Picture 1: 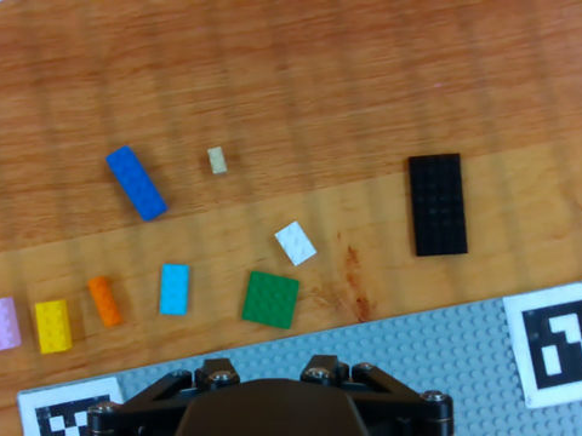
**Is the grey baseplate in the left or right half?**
right

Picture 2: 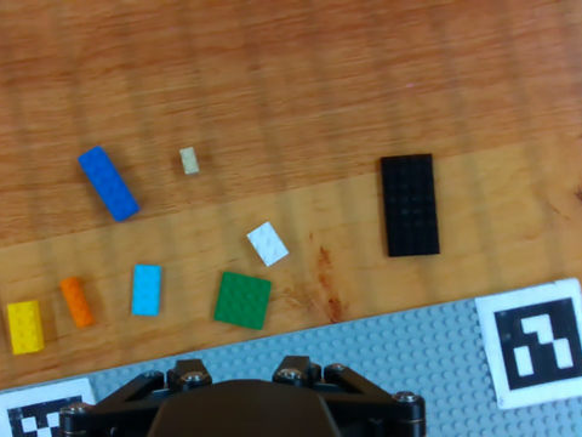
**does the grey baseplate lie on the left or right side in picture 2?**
right

